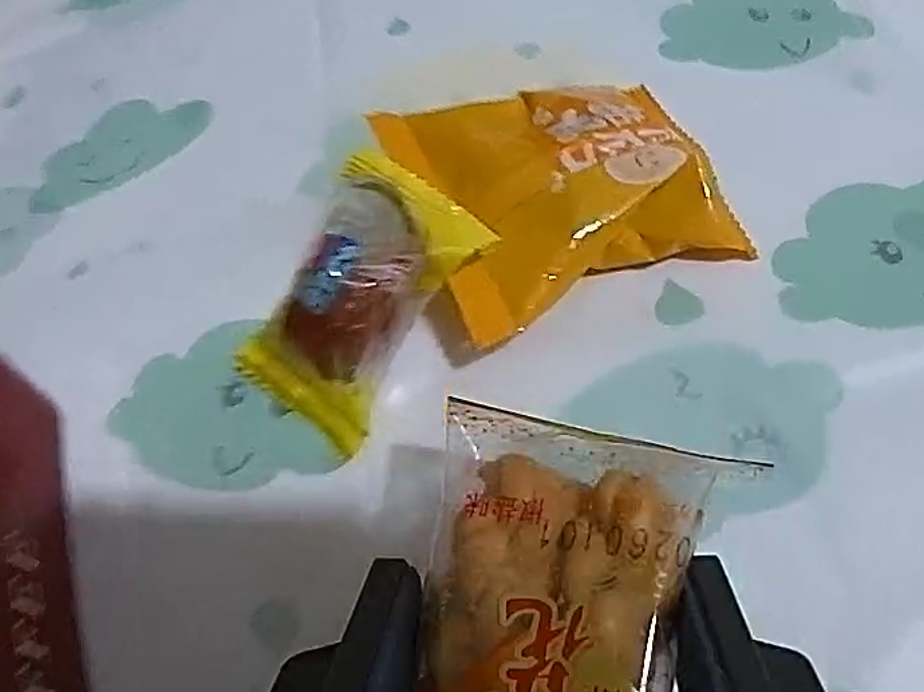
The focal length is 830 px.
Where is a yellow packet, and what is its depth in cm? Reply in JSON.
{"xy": [397, 238], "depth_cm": 17.0}
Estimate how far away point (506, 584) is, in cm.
11.3
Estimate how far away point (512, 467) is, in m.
0.122
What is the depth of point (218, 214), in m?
0.219
